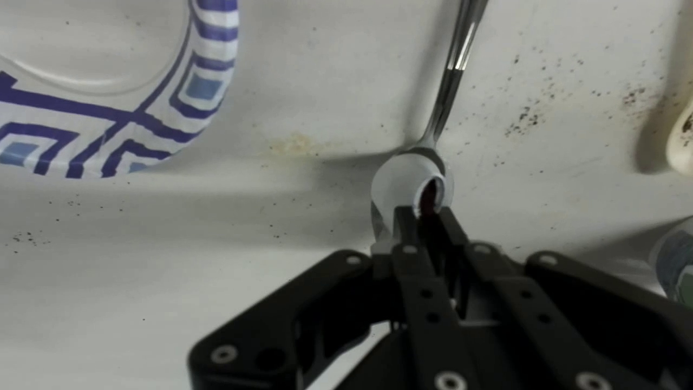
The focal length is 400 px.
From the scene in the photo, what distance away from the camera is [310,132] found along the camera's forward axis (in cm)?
19.4

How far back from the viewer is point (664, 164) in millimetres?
204

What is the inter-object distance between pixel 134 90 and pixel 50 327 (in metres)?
0.239

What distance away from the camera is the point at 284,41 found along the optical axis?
0.546ft

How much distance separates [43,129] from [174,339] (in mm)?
204

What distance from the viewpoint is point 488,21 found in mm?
161

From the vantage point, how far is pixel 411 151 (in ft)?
0.641

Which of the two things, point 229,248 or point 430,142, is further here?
point 229,248

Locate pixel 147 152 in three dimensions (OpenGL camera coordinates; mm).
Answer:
(-79, 17, -156)

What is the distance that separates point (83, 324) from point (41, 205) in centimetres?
12.0

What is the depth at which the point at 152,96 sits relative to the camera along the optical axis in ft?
0.540

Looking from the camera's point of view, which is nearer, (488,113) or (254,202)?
(488,113)

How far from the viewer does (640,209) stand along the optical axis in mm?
224

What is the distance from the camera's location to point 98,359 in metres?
0.333

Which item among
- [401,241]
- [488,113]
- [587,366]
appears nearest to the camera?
[587,366]

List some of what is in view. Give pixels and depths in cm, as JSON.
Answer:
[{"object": "coffee pod", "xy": [394, 181], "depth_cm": 18.1}, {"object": "table", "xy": [238, 289], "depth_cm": 27.1}, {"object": "silver spoon", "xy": [451, 81], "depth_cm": 17.6}]

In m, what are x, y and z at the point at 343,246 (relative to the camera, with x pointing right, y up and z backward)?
(-0.004, -0.031, -0.244)

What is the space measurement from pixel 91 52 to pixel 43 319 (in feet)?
0.769
